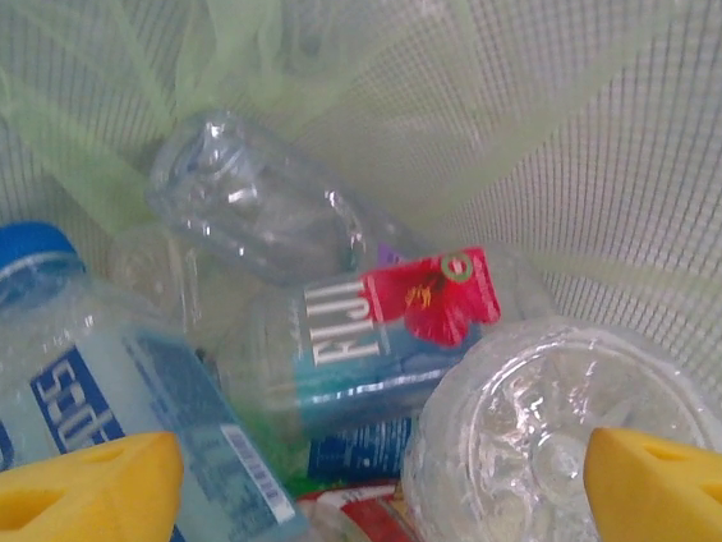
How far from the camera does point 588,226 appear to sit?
15.3 centimetres

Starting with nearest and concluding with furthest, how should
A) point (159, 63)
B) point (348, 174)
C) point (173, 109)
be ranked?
point (159, 63), point (173, 109), point (348, 174)

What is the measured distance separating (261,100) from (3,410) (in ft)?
0.413

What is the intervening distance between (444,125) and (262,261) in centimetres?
8.9

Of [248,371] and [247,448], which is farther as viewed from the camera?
[248,371]

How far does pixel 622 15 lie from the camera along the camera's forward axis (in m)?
0.105

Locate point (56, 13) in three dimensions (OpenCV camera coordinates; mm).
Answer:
(-80, -68, 133)

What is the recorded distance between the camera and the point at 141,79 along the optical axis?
16.6 centimetres

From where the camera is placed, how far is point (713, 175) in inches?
4.25

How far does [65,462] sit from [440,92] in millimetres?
138

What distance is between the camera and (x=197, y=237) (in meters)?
0.196

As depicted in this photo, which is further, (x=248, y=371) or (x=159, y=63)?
(x=248, y=371)

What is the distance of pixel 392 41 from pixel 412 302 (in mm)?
91

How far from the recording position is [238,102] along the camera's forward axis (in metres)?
0.184

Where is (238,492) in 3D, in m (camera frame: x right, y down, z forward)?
(-0.032, 0.058, 0.131)

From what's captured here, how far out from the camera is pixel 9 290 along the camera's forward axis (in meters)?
0.154

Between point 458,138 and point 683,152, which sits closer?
point 683,152

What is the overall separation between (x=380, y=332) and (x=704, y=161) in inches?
4.63

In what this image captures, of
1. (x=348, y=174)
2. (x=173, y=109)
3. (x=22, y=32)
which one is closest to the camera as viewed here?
(x=22, y=32)

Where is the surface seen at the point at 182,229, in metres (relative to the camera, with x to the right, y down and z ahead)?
(-0.069, -0.016, 0.194)

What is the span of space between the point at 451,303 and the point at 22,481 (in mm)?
142

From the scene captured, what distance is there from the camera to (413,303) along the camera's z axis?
19.0 cm

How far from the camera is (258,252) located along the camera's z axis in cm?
20.2
